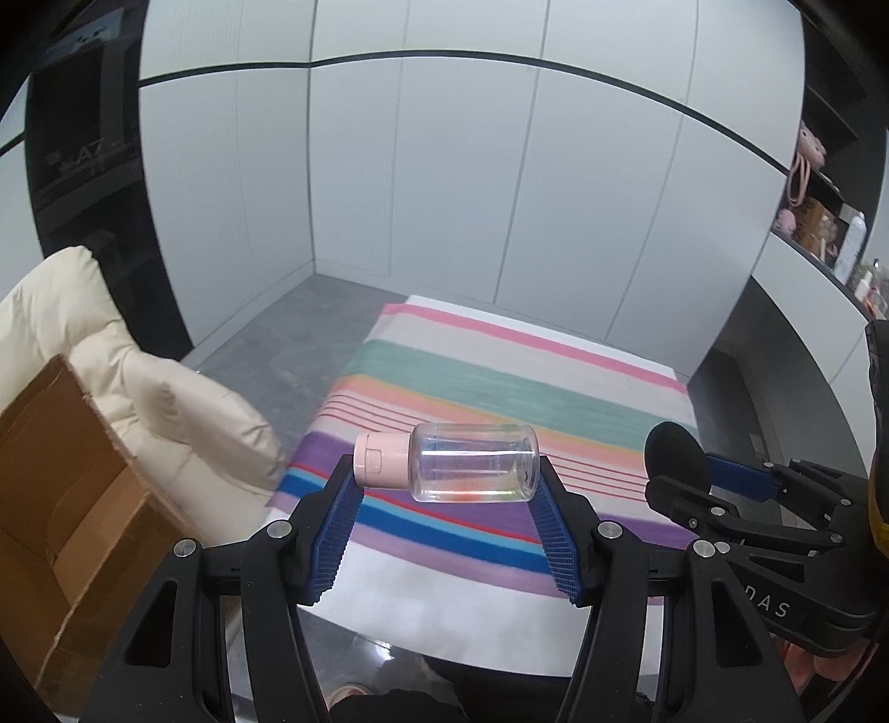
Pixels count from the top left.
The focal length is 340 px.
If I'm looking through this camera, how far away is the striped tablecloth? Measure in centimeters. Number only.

29.2

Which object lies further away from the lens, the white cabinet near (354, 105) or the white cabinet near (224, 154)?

white cabinet near (354, 105)

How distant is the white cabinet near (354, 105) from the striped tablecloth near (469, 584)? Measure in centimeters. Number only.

145.5

